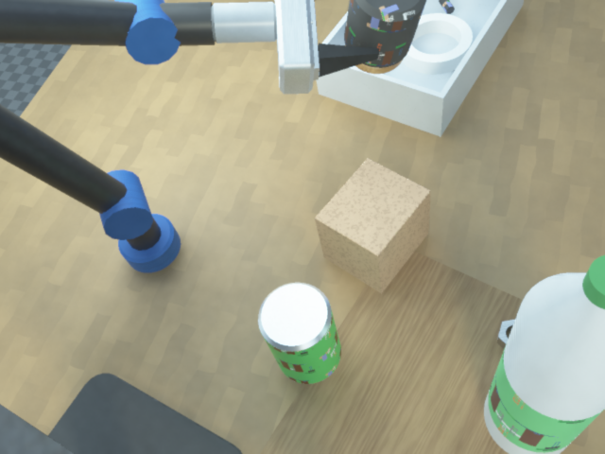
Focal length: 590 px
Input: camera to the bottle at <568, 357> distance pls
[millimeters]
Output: ~386 mm
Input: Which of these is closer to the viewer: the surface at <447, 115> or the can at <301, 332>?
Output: the can at <301, 332>
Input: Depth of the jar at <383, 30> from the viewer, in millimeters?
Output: ~599 mm
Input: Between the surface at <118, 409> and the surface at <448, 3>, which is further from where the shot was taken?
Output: the surface at <448, 3>
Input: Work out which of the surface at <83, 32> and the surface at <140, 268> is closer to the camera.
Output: the surface at <83, 32>
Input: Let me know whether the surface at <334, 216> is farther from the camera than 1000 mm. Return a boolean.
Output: false
